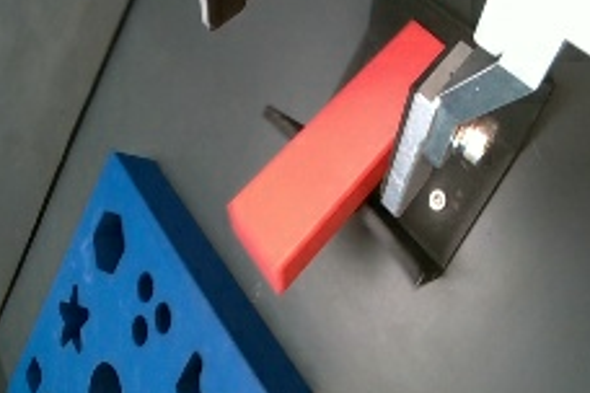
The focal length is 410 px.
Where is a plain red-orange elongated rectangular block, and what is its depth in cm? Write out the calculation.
Position in the image: (306, 195)
Endpoints: (252, 253), (438, 41)
Apparent span = sqrt((438 - 252)**2 + (253 - 41)**2) = 282 px
Actual span ~ 15.1 cm
Depth = focal length * actual span / apparent span = 410 * 15.1 / 282 = 22.0 cm
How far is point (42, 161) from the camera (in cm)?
46.9
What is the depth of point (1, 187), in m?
0.47
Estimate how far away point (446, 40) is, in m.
0.25
